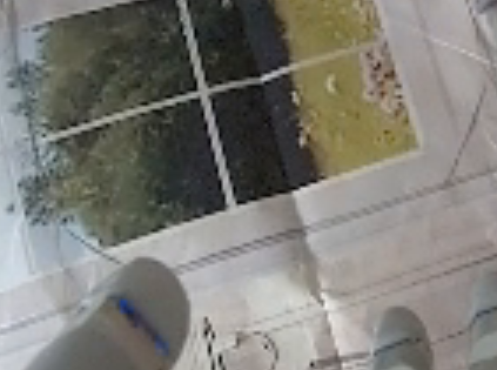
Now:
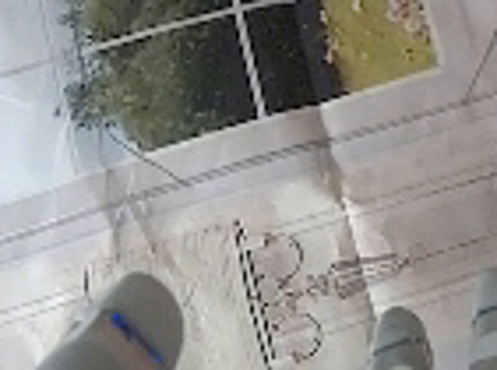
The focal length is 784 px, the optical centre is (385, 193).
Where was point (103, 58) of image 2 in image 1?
[60, 148]
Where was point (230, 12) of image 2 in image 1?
[195, 96]
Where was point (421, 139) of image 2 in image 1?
[401, 225]
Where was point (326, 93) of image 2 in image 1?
[299, 179]
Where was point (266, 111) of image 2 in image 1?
[235, 200]
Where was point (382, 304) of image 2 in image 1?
out of view
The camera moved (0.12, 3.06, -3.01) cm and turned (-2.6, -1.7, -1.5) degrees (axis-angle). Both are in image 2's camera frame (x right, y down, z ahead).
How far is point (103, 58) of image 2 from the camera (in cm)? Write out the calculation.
In image 1: (60, 148)
Lens distortion: small, but non-square pixels can throw off triangulation
Depth by eye ~ 53.0 cm
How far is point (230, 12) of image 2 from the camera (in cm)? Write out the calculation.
In image 1: (195, 96)
Lens distortion: small, but non-square pixels can throw off triangulation
Depth by eye ~ 53.7 cm
